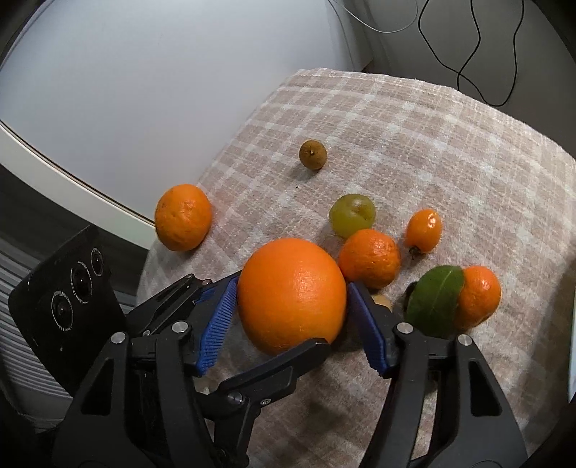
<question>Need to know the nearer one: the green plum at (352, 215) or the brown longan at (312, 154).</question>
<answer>The green plum is nearer.</answer>
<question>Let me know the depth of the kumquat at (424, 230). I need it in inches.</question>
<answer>Looks like 4.6 inches.</answer>
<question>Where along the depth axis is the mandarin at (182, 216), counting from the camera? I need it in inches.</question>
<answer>The camera is 7.9 inches from the mandarin at (182, 216).</answer>
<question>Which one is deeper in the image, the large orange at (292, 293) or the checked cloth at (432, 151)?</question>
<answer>The checked cloth is further.</answer>
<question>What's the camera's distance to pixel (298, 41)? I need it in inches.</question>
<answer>It's roughly 11.7 inches from the lens.</answer>
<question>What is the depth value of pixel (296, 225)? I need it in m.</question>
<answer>Close to 0.186 metres.</answer>
